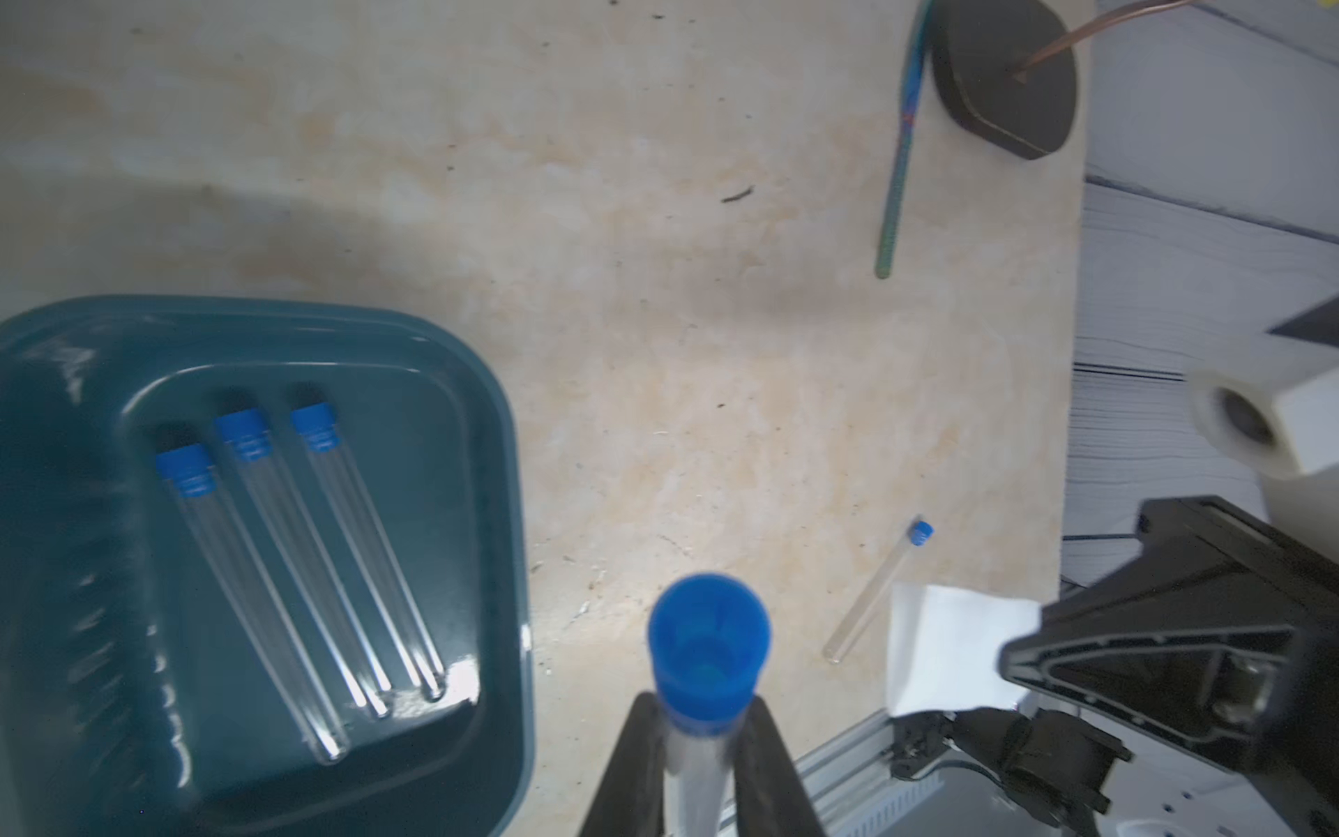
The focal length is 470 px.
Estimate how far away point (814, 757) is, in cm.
43.1
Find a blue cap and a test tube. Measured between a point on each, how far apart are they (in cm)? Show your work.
Blue cap: pixel (183, 466), depth ≈ 19.9 cm
Test tube: pixel (853, 626), depth ≈ 43.8 cm
Offset in the image plane ≈ 40.0 cm
Depth offset = 43.8 − 19.9 = 23.9 cm
Straight-line distance = √(offset in the image plane² + depth offset²) = √(40.0² + 23.9²) = 46.6 cm
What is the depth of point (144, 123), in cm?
19.0
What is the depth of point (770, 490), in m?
0.372
